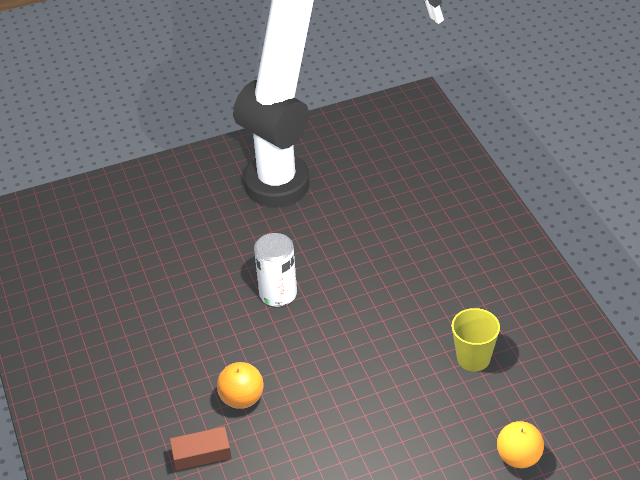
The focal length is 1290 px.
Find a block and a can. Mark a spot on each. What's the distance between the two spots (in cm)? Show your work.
Block: pixel (200, 448), depth ≈ 199.3 cm
Can: pixel (275, 269), depth ≈ 216.1 cm
Gap across the image ≈ 29.4 cm
Depth gap = 216.1 − 199.3 = 16.8 cm
Total distance = √(gap across the image² + depth gap²) = √(29.4² + 16.8²) = 33.9 cm
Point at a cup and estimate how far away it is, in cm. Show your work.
Position in the image: (475, 338)
Edge pixels: (476, 308), (476, 370)
Size in the image = 370 − 308 = 62 px
Actual size ≈ 10.1 cm
Distance = focal length × actual size ÷ size in the image = 1290 × 10.1 ÷ 62 = 210.1 cm
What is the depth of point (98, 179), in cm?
248.3
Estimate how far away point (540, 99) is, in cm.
372.7
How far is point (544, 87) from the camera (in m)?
3.765
